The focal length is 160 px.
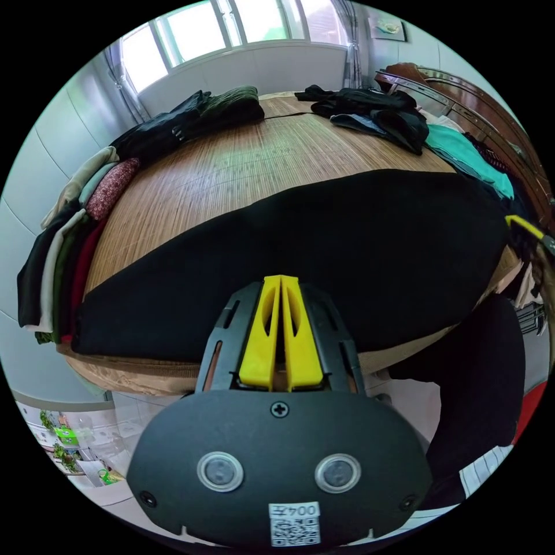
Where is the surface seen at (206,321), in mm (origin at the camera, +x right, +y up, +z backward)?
(-73, -38, -151)

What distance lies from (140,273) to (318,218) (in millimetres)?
258

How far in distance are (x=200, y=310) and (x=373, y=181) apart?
292 mm

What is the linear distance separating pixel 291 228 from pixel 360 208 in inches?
3.70

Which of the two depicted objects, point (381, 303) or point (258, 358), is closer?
point (258, 358)

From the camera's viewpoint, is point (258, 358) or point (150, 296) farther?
point (150, 296)

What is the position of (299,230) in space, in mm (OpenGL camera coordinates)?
(22, 59, -175)

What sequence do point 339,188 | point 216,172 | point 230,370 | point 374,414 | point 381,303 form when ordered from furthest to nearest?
point 216,172 → point 339,188 → point 381,303 → point 230,370 → point 374,414

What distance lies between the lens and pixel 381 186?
19.1cm

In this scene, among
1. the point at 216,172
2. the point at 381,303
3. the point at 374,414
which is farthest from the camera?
the point at 216,172

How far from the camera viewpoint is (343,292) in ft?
0.480

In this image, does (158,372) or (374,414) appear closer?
(374,414)

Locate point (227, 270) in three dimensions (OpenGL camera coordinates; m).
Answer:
(-0.056, 0.015, -0.168)

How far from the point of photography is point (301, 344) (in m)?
0.077

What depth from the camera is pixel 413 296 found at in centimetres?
13.3

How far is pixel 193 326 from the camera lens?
0.152 metres

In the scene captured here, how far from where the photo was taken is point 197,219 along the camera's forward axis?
9.42 inches

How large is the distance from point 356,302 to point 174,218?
0.323 meters

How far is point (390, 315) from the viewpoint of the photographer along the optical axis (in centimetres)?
13.2

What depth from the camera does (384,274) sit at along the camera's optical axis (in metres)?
0.146

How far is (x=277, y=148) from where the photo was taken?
1.005ft

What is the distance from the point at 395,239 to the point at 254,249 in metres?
0.164

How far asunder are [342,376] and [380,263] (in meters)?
0.133
